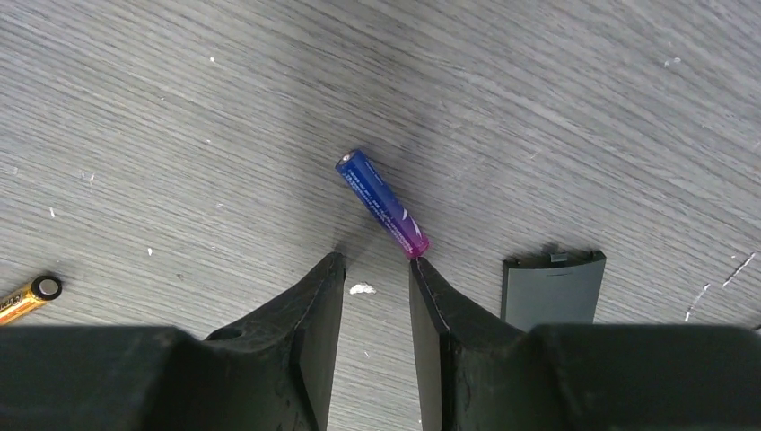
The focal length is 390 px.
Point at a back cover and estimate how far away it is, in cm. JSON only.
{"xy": [552, 291], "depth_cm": 15.3}
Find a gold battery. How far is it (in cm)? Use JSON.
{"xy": [25, 299], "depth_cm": 14.7}
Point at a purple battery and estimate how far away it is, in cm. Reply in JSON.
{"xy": [381, 205], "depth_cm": 13.3}
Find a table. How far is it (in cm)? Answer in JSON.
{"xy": [179, 108], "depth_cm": 12.2}
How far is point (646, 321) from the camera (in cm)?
17.5
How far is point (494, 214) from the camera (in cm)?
14.3
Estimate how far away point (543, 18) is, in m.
0.112
